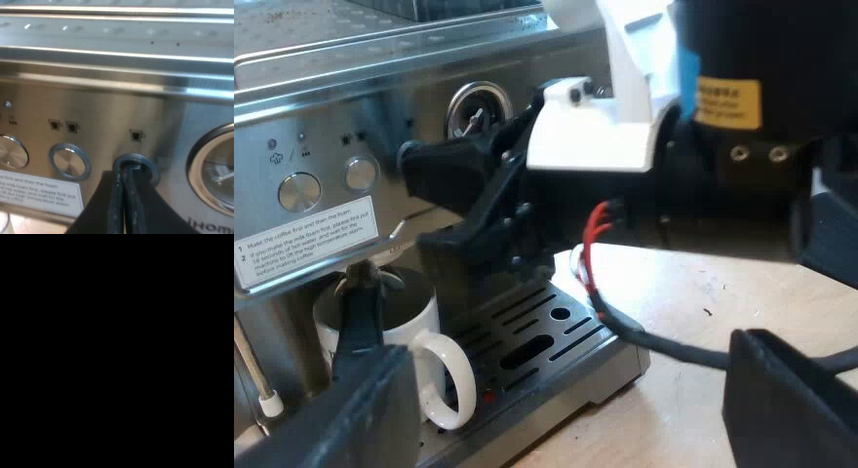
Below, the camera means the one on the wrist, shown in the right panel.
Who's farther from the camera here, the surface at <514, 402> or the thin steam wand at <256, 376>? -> The surface at <514, 402>.
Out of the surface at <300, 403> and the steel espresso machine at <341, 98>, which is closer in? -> The steel espresso machine at <341, 98>.
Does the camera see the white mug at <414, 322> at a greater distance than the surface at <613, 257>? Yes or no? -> No.
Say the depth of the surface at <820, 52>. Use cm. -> 17.3 cm.
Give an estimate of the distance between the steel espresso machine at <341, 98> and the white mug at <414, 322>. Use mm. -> 167 mm.
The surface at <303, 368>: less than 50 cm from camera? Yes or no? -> Yes.
